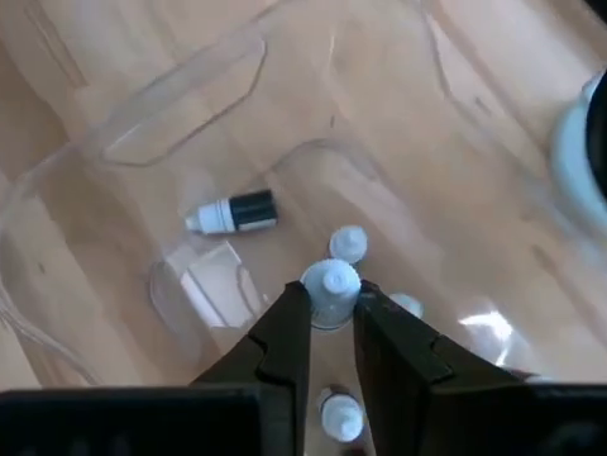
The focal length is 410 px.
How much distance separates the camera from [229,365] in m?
0.064

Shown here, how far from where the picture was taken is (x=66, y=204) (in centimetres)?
23.3

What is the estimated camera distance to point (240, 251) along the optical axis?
0.232 metres

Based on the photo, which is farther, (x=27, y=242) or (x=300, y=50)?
(x=300, y=50)

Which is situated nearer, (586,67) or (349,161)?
(349,161)

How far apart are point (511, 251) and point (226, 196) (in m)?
0.169

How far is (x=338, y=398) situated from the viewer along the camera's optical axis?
190 mm

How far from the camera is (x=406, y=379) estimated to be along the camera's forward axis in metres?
0.065

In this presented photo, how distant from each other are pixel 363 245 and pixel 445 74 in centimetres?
14.3

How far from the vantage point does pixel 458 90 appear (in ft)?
0.862

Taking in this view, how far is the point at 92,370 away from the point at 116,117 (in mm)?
147

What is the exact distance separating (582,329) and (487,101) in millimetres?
146

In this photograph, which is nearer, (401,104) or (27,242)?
(27,242)

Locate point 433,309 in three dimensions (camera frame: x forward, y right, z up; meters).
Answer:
(0.231, 0.073, -0.046)

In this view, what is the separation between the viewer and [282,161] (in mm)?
246

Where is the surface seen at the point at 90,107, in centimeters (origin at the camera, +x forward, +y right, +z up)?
(24.8, -13.1, 7.4)

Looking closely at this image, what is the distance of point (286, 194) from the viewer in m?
0.241

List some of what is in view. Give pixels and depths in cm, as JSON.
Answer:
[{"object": "small food coloring bottle", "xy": [331, 285], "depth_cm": 9.8}]
